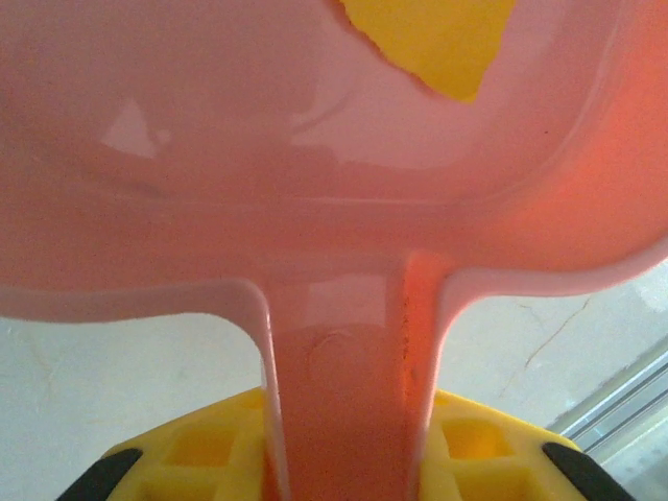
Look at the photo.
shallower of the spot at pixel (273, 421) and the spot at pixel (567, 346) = The spot at pixel (273, 421)
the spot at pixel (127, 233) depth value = 7.2 cm
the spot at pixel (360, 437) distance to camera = 6.4 cm
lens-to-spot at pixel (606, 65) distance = 8.4 cm
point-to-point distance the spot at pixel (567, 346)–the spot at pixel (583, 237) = 13.3 cm
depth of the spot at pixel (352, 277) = 6.2 cm
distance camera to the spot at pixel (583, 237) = 7.1 cm
